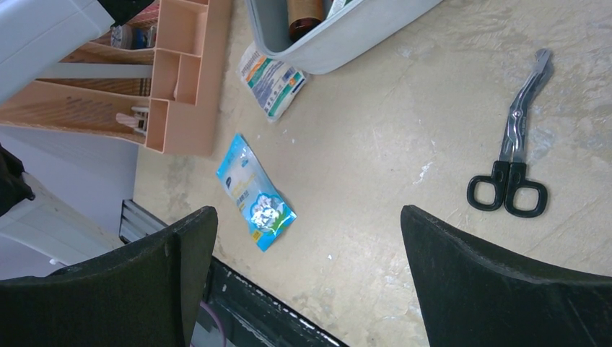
In this image, the depth of the spot at pixel (x=481, y=234) is roughly 12 inches.
The camera sees the spot at pixel (x=394, y=194) at a depth of 14 inches.
Measured from the camera, the spot at pixel (x=117, y=217) is 31 inches away.
From where the picture was taken, the spot at pixel (x=474, y=290) is about 3 inches away.
